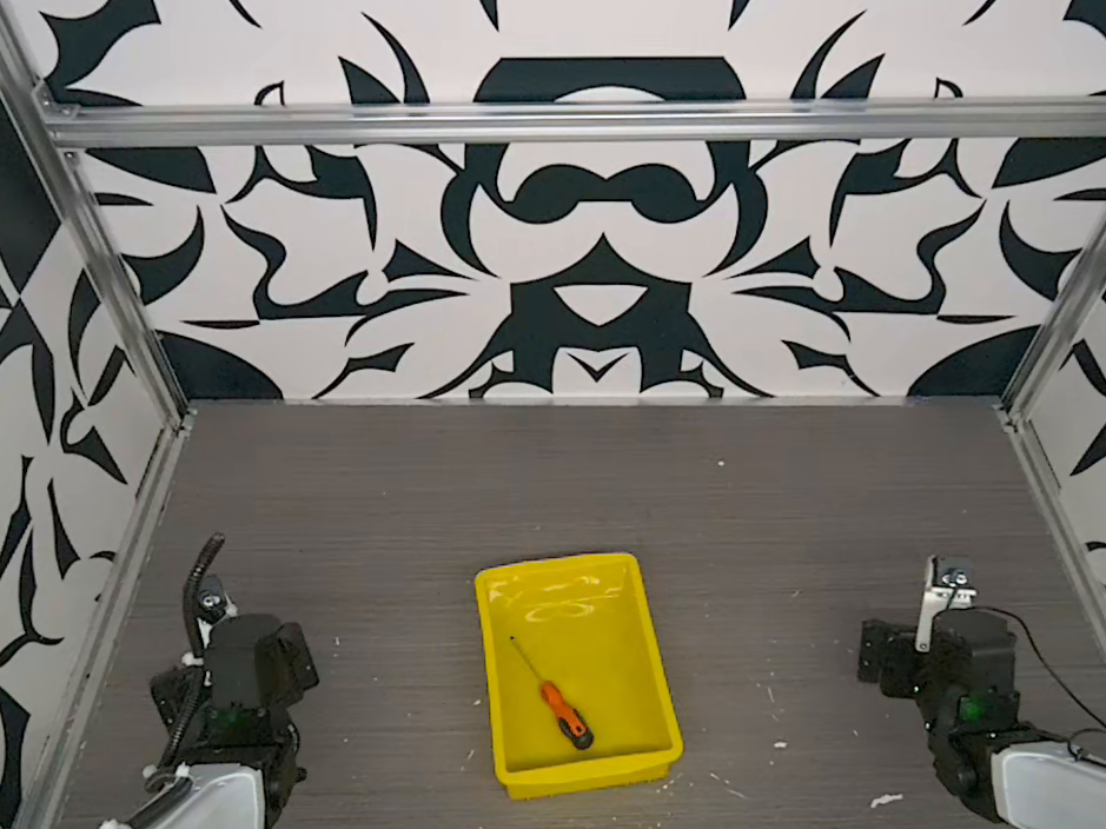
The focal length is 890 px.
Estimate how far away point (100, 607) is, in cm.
109.4
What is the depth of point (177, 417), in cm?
126.2
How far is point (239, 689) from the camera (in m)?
0.697
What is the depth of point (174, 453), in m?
1.235
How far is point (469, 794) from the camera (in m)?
0.895
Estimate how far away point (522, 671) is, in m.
0.978
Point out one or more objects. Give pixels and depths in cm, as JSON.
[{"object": "orange black screwdriver", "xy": [570, 725], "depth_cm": 91.0}, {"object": "yellow plastic bin", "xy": [582, 696], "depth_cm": 94.6}]
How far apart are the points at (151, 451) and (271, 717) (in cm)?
69.2
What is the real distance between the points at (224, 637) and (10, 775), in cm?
39.9
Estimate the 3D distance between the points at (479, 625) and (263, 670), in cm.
26.7
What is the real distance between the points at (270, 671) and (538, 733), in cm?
31.5
